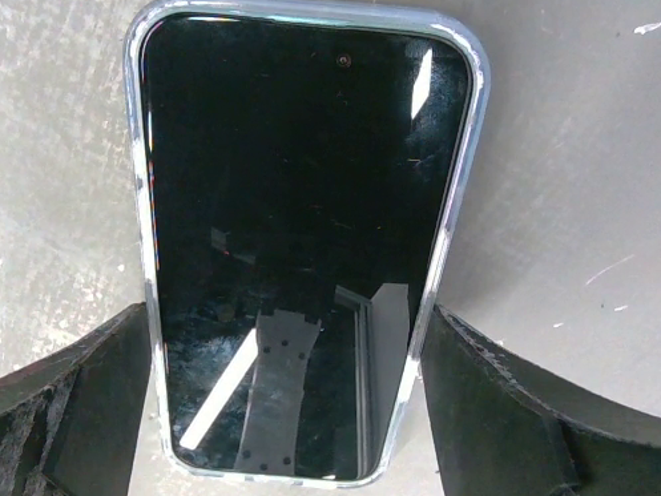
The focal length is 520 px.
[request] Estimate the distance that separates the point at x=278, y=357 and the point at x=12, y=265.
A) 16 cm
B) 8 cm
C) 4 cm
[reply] B)
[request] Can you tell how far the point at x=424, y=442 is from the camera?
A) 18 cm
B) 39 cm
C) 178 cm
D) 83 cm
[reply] A)
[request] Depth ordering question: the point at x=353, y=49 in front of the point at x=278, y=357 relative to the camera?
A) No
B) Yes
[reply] B)
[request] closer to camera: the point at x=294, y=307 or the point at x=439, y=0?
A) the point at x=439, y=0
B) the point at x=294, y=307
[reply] A)
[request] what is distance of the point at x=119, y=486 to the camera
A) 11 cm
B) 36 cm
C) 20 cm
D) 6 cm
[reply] A)
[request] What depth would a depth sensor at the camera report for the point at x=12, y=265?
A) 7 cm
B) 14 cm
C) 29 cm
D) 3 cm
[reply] B)
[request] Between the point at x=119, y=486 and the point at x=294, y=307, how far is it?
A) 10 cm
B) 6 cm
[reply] B)
